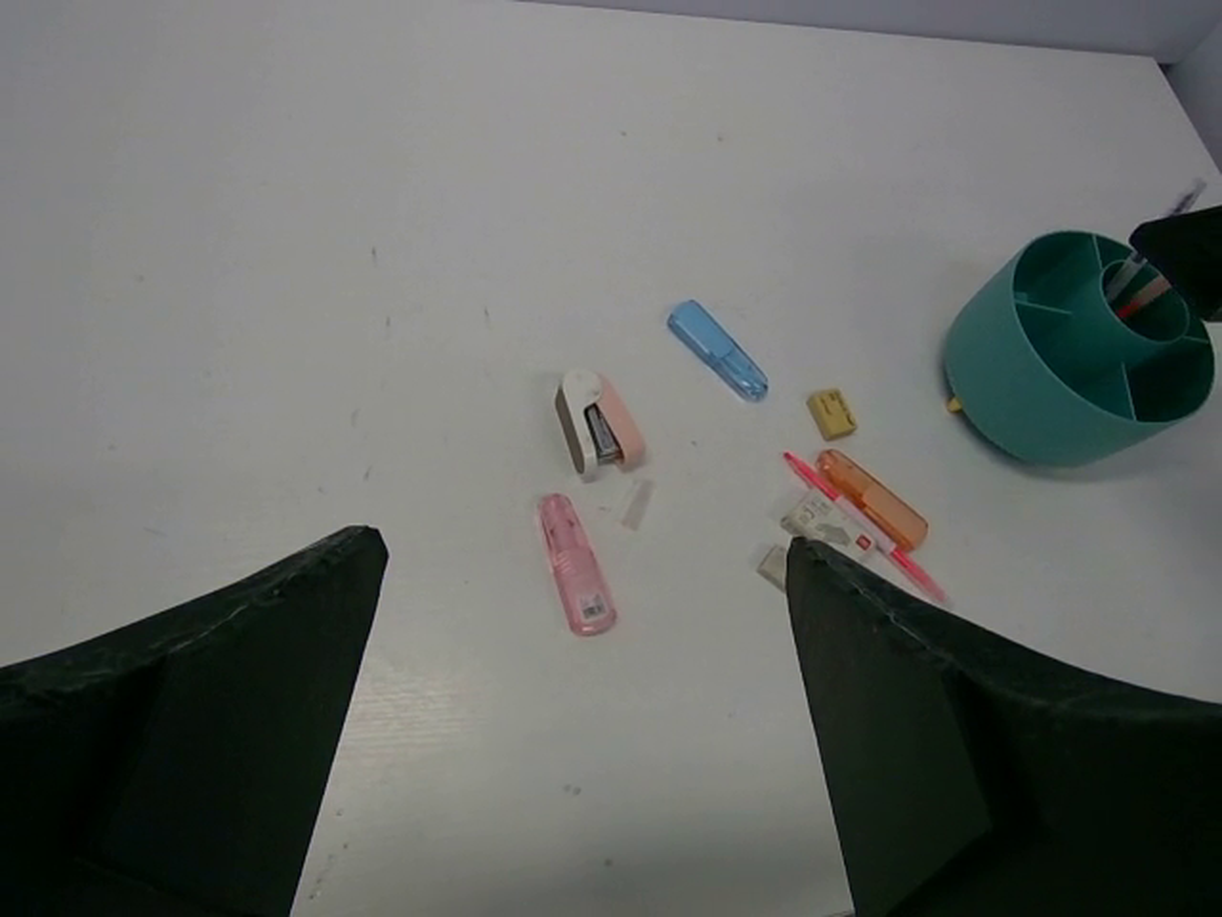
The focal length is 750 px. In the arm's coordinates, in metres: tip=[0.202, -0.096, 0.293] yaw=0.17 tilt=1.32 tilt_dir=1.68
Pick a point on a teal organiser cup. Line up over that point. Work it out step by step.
Teal organiser cup: pixel (1062, 383)
Where the gripper would land: (487, 713)
Gap right in the image ~ 0.323 m
Gap up in the image ~ 0.188 m
Image right, in the arm's axes = (cos(yaw), sin(yaw)) = (cos(0.17), sin(0.17)) = (0.986, 0.169)
Image up, in the arm's axes = (-sin(yaw), cos(yaw)) = (-0.169, 0.986)
Move = gap right * image right + gap up * image up = 0.323 * (0.986, 0.169) + 0.188 * (-0.169, 0.986) = (0.287, 0.240) m
Target = tip + move = (0.202, -0.096) + (0.287, 0.240) = (0.489, 0.144) m
Length of the move = sqrt(0.287**2 + 0.240**2) = 0.374 m
Lined up before moving (within 0.02 m)? 0.374 >= 0.02, so no
